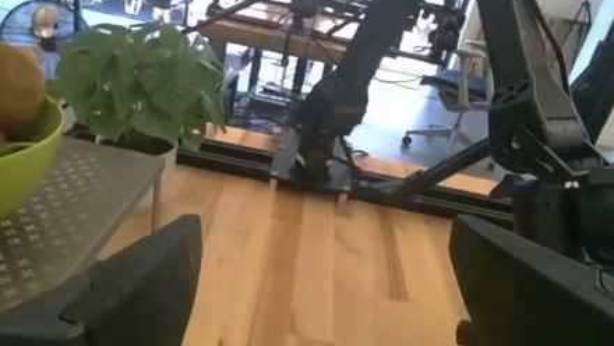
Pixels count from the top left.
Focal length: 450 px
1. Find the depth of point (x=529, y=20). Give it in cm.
40.9 cm
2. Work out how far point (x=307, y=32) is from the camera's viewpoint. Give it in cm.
185.2 cm
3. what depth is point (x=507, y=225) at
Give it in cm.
71.1 cm
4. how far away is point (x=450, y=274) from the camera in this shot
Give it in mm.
581 mm
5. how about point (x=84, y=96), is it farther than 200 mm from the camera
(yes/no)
yes
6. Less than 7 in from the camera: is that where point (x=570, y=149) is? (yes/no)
no
